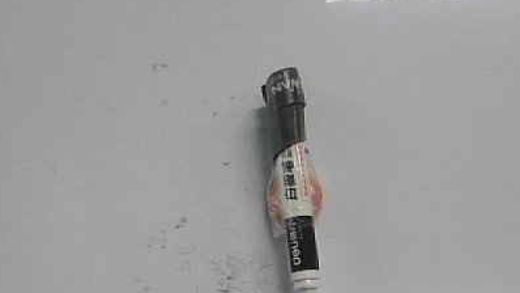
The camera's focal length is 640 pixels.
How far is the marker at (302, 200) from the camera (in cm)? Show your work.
Real size ≈ 2.8 cm
Edge pixels: (268, 202), (321, 199)
Size in the image = √((321 - 268)² + (202 - 199)²) = 53 px
Depth = focal length × real size / size in the image = 640 × 2.8 / 53 = 33.8 cm
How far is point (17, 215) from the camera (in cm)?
34.8
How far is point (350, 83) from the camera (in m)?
0.361
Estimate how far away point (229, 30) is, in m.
0.368
